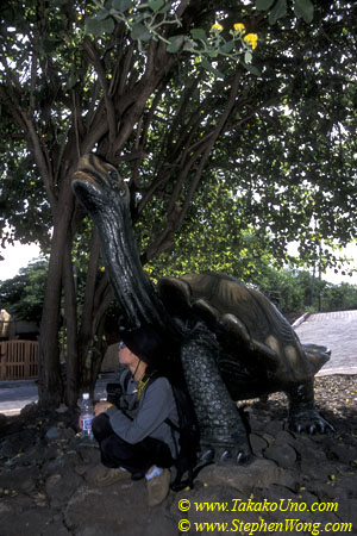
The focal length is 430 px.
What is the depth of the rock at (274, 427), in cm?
435.9
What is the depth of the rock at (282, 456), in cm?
362.5
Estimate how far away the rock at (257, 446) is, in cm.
384.6
